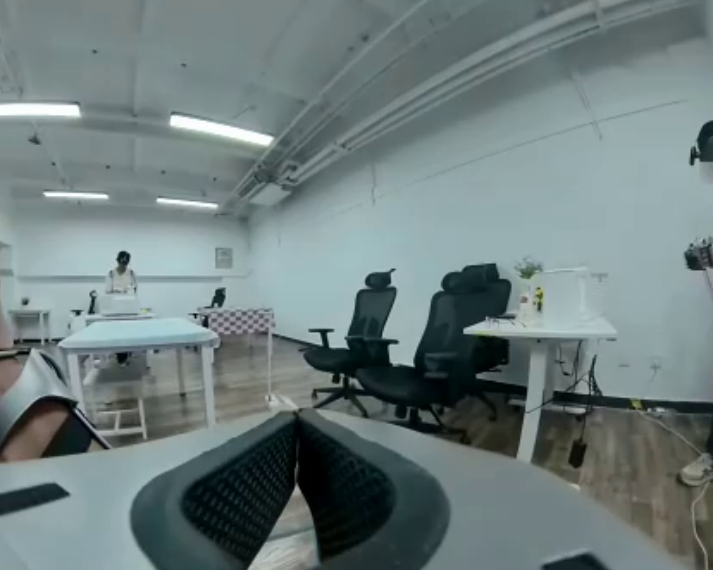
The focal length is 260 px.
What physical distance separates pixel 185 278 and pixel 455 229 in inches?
217.13

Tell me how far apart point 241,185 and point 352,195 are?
219.2 centimetres

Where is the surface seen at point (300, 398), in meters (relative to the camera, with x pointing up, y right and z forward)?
(-1.050, -0.485, 2.231)

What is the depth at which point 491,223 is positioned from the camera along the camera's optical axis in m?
2.362

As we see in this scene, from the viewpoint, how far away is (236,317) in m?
3.425

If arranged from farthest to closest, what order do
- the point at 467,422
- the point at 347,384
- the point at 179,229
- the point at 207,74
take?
the point at 179,229 → the point at 207,74 → the point at 347,384 → the point at 467,422

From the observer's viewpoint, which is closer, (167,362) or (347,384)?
(347,384)

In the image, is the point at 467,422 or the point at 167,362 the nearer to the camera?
the point at 467,422

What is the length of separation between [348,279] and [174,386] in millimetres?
2633

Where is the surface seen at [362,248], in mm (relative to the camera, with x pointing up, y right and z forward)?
(490, 88, 3542)

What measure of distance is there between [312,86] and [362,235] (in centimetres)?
214.4

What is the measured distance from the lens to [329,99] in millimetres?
3140

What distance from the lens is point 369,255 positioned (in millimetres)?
3465

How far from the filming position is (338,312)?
3901 mm

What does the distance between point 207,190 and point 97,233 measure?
104.17 inches

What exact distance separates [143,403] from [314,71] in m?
4.203

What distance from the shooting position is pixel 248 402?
6.834 ft

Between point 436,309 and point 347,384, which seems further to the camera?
point 347,384

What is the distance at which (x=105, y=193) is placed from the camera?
10.285 feet

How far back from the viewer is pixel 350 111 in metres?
3.341

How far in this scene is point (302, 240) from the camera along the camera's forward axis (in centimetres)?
456.7

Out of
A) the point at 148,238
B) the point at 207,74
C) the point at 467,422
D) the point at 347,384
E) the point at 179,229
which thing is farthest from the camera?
the point at 179,229

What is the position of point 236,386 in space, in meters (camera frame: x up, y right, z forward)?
(-1.089, -1.225, 2.428)
